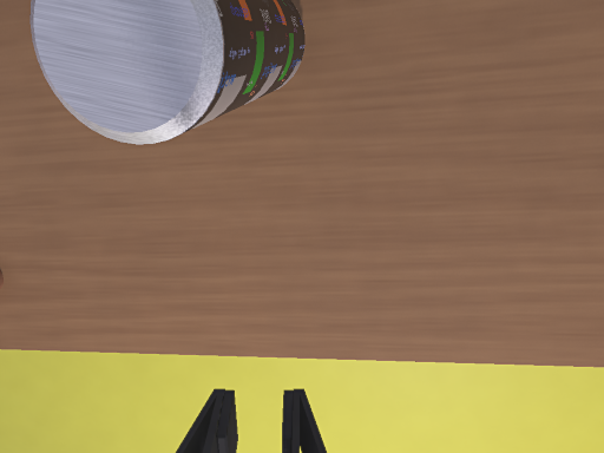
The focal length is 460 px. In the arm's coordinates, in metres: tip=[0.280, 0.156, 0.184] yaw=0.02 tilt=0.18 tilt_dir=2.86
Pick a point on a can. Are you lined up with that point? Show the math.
Can: at (163, 60)
Spot straight below the gripper: (331, 204)
Gap right in the image ~ -0.029 m
Gap up in the image ~ 0.083 m
Image right, in the arm's axes = (cos(yaw), sin(yaw)) = (cos(0.02), sin(0.02)) = (1.000, 0.020)
Image up, in the arm's axes = (-sin(yaw), cos(yaw)) = (-0.020, 1.000)
Move = gap right * image right + gap up * image up = -0.029 * (1.000, 0.020) + 0.083 * (-0.020, 1.000) = (-0.031, 0.082) m
Goal = tip + move = (0.280, 0.156) + (-0.031, 0.082) = (0.249, 0.238) m
Distance to move = sqrt((-0.031)**2 + 0.082**2) = 0.088 m
Lined up (within 0.02 m)? 0.088 >= 0.02, so no
